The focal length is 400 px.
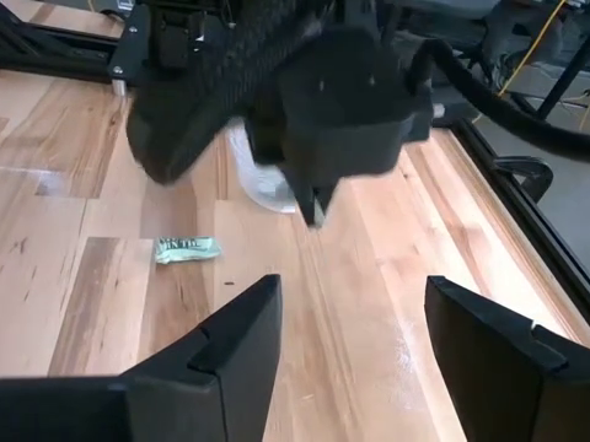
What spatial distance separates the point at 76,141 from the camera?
1.180 feet

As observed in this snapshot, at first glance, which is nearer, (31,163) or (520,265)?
(31,163)

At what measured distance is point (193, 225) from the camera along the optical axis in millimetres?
318

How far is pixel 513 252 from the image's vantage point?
374 mm

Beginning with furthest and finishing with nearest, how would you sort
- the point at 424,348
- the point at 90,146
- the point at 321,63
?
1. the point at 90,146
2. the point at 424,348
3. the point at 321,63

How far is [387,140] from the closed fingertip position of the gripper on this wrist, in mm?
67

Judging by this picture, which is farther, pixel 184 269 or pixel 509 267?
pixel 509 267

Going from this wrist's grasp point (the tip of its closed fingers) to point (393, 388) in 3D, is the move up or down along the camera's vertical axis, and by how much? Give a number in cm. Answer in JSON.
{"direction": "down", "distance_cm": 9.0}

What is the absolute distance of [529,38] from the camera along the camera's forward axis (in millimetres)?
2621

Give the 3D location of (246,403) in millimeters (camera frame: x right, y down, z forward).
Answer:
(-9, 33, 72)

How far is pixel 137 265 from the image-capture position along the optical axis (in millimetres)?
282

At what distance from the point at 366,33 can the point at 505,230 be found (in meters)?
0.32

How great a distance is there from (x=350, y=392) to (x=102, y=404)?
235mm

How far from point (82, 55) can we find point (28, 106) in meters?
0.08

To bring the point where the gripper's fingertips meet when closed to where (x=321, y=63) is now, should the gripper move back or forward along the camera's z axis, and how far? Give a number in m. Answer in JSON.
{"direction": "forward", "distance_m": 0.045}

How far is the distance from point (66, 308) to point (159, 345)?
61 mm

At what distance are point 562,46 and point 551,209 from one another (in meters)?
1.31

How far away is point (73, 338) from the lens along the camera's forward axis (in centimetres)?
23.8

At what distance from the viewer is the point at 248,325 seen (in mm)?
74

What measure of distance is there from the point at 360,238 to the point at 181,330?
16.7 centimetres

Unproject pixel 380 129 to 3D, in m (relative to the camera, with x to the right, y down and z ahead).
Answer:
(0.032, -0.034, 0.144)

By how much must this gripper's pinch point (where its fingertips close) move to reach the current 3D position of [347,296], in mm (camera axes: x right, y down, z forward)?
(22, 38, 190)

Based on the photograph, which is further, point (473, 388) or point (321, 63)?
point (321, 63)

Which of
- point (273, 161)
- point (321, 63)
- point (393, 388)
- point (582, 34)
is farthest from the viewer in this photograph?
point (582, 34)

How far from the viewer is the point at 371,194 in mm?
394

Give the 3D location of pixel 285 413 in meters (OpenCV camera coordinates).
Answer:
(-0.005, 0.112, 0.230)

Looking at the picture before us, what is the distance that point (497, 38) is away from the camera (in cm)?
270.2
